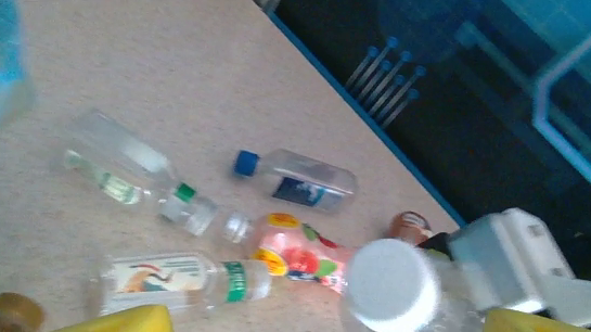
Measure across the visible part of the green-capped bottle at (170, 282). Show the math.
Physical size ≈ 16.8 cm
Edge pixels: (88, 285), (271, 280)
Apparent size = √((271 - 88)² + (285 - 280)²) = 183 px
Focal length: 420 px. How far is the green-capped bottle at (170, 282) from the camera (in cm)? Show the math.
Depth = focal length × physical size / apparent size = 420 × 16.8 / 183 = 38.6 cm
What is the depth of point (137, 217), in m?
0.444
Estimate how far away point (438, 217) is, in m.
0.730
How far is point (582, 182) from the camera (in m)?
0.645
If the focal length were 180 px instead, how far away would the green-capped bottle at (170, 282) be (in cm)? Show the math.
Depth = focal length × physical size / apparent size = 180 × 16.8 / 183 = 16.5 cm
